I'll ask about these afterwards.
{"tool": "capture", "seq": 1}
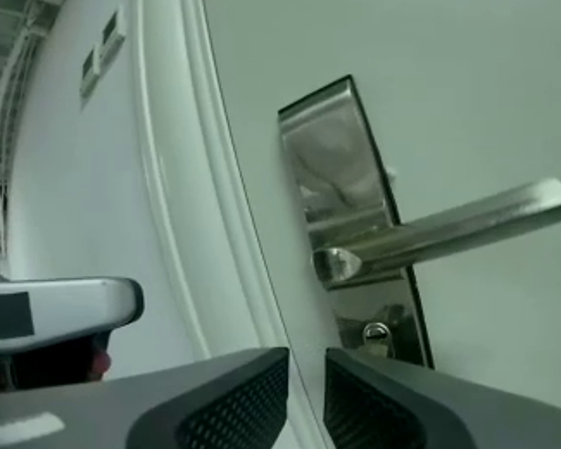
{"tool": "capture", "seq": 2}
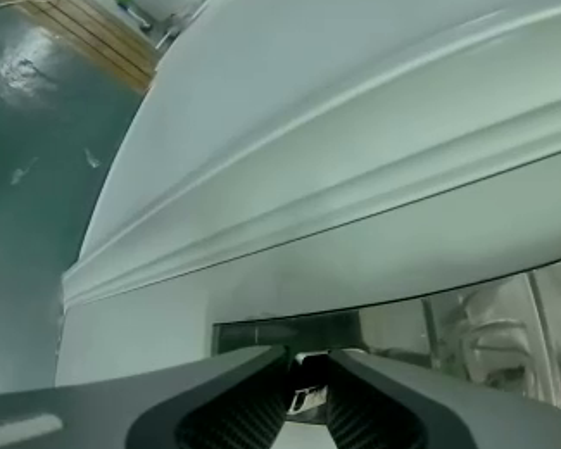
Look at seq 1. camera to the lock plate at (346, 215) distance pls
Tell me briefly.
Approximately 184 millimetres.

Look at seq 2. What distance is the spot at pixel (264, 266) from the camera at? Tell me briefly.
Approximately 212 millimetres.

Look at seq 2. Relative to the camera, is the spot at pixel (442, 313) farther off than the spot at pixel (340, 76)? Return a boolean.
False

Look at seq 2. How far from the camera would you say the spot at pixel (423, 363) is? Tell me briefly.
It's 104 millimetres away.

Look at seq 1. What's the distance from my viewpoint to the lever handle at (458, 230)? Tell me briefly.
It's roughly 102 millimetres from the lens.

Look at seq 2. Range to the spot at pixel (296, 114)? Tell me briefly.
It's roughly 217 millimetres from the lens.

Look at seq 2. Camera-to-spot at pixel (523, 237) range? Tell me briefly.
I'd say 101 millimetres.

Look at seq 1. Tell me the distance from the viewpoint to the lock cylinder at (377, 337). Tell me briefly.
I'd estimate 180 millimetres.

